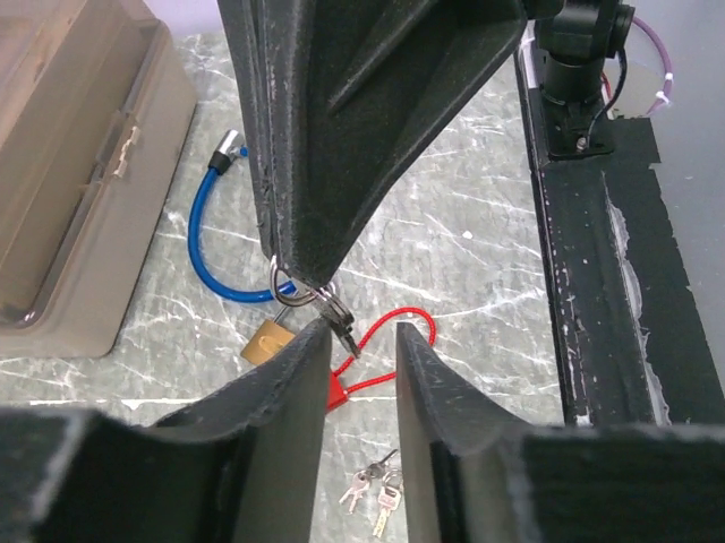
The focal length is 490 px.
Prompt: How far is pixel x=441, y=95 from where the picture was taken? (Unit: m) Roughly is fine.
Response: ~0.11m

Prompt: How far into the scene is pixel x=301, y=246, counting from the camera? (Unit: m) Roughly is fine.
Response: ~0.10m

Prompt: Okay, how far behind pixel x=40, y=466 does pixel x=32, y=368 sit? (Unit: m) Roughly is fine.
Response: ~0.52m

